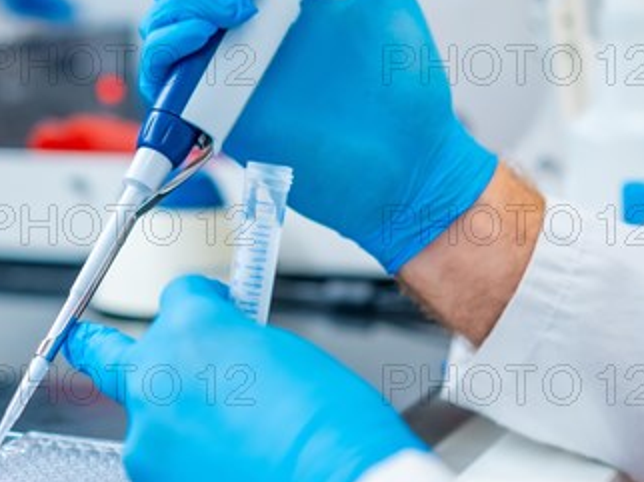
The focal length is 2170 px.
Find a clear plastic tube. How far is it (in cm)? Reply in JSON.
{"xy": [261, 239], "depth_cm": 93.9}
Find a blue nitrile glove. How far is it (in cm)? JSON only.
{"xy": [239, 435], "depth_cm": 86.1}
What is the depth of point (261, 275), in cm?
94.3
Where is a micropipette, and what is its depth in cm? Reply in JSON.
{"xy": [181, 141], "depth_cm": 96.3}
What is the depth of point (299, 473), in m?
0.845
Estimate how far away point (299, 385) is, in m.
0.866
